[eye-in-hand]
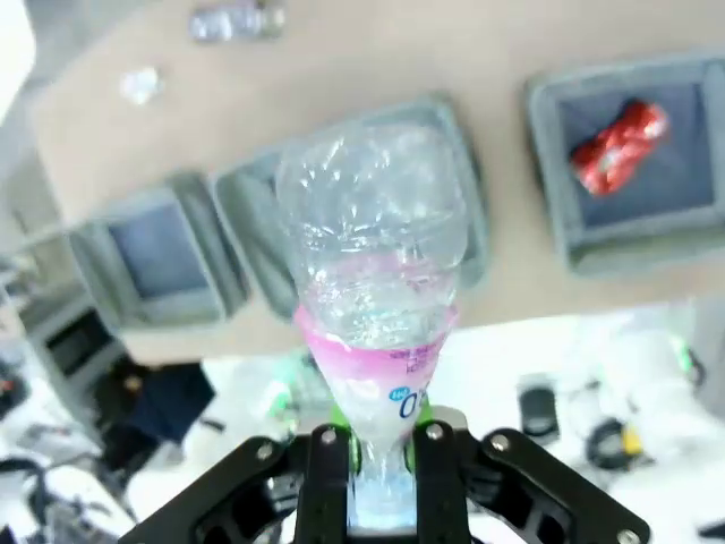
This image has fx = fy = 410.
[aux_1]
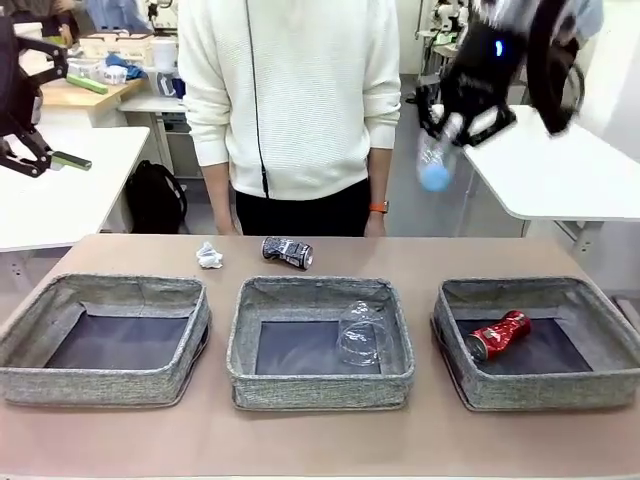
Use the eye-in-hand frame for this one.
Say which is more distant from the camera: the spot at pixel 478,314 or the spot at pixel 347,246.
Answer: spot at pixel 478,314
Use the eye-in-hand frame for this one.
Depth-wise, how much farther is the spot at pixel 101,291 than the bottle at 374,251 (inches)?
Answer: 22.0
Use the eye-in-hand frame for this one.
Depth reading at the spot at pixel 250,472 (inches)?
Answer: 3.7
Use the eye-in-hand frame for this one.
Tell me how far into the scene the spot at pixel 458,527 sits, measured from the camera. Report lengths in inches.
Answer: 2.9
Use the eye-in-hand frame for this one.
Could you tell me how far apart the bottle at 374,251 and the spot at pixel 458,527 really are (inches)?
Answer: 2.4
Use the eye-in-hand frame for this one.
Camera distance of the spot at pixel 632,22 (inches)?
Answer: 12.9
